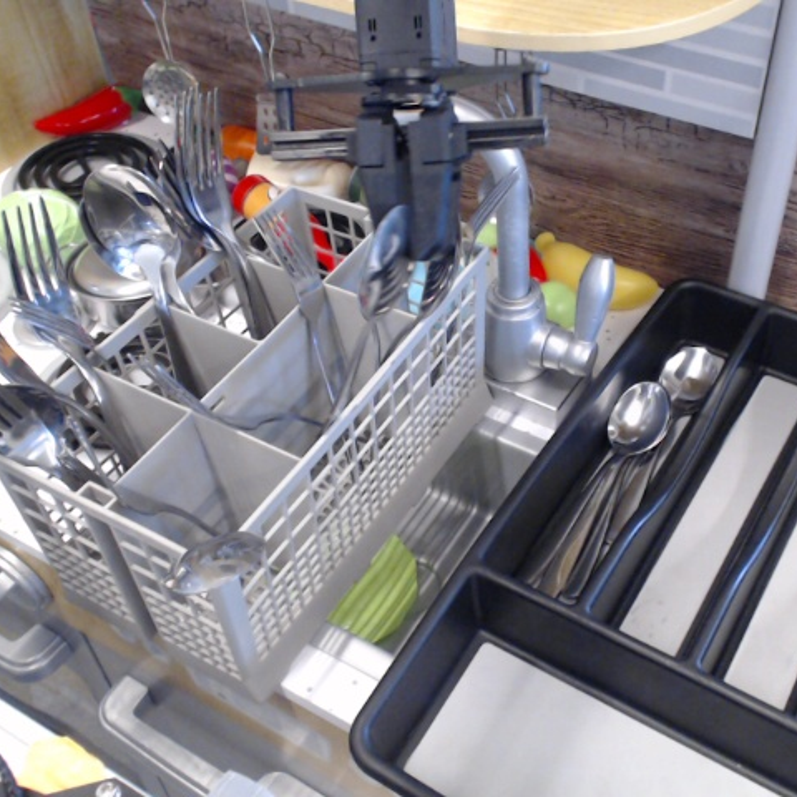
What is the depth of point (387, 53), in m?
0.352
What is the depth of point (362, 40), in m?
0.352
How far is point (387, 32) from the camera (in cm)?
35.0
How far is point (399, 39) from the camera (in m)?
0.350
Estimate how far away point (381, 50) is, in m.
0.352
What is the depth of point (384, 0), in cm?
34.8
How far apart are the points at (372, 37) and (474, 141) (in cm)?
5.0
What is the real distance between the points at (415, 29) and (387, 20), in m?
0.010
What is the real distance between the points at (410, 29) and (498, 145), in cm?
4.9
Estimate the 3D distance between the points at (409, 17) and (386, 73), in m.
0.021
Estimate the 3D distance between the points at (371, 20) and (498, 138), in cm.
5.9
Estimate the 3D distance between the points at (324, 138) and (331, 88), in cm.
1.8
